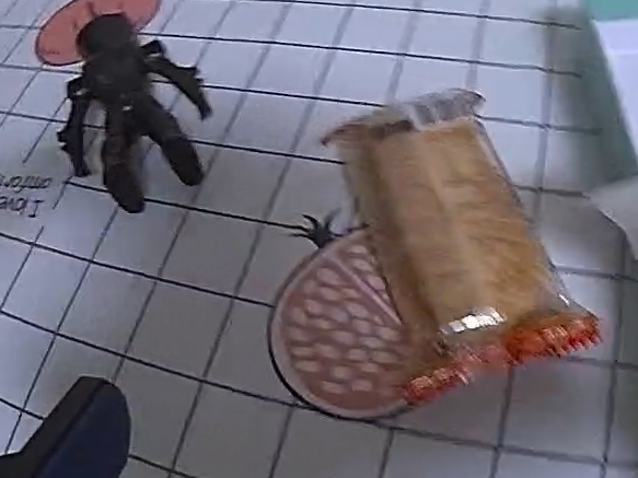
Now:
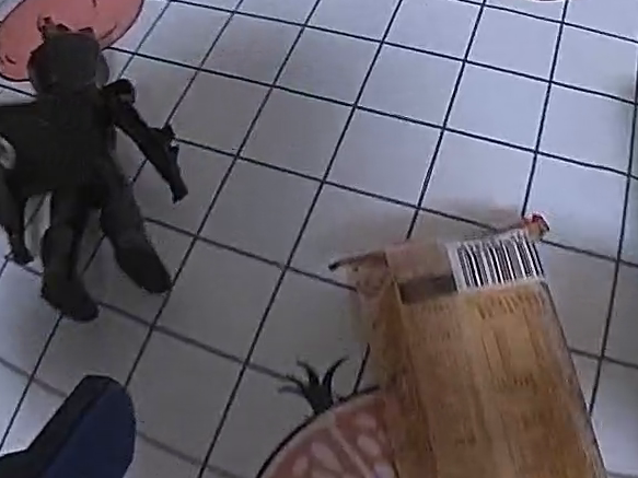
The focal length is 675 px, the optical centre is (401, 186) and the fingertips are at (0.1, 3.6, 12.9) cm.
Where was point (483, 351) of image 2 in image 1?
[436, 164]
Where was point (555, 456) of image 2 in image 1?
[500, 228]
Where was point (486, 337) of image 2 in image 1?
[438, 155]
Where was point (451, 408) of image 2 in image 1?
[414, 200]
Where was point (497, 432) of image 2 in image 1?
[451, 214]
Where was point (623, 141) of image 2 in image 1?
[542, 49]
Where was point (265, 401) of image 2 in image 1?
[280, 245]
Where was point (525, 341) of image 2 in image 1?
[468, 156]
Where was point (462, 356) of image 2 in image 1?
[420, 168]
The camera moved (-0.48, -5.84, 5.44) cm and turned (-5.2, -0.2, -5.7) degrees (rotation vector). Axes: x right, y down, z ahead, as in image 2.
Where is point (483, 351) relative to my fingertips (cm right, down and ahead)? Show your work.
In image 1: (436, 164)
Lens distortion: small
Without the rotation = (436, 164) rotated by (5.2, 0.2, 5.7) degrees = (444, 106)
Disparity in y = 106 - 351 = -245 px
Pixels from centre = 106 - 186 = -80 px
Depth = (focal length * move down - pixels from centre * move ahead) / disparity = (675 * (-5.84) - (-80) * 5.44) / (-245) = (-3942 - (-435.2)) / (-245) = -3506.8 / (-245) = 14.3 cm
Right of the camera = (x - centre x) * depth / focal length = (483 - 401) * 14.3 / 675 = 1.7 cm
Down from the camera = (y - centre y) * depth / focal length = (351 - 186) * 14.3 / 675 = 3.5 cm
From the fingertips = (right, down, depth) - fingertips = (1.7, 3.5, 14.3) - (0.1, 3.6, 12.9) = (1.6, -0.1, 1.4) cm
Between the fingers? maybe
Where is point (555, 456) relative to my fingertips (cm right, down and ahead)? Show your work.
In image 1: (500, 228)
Lens distortion: noticeable, but triangulation still works here
Without the rotation = (500, 228) rotated by (5.2, 0.2, 5.7) degrees = (501, 177)
Disparity in y = 177 - 456 = -279 px
Pixels from centre = 177 - 186 = -9 px
Depth = (focal length * move down - pixels from centre * move ahead) / disparity = (675 * (-5.84) - (-9) * 5.44) / (-279) = (-3942 - (-48.96)) / (-279) = -3893.04 / (-279) = 14.0 cm
Right of the camera ~ 3.4 cm
Down from the camera ~ 6.0 cm
From the fingertips = (right, down, depth) - fingertips = (3.4, 6.0, 14.0) - (0.1, 3.6, 12.9) = (3.3, 2.4, 1.1) cm
Between the fingers? no
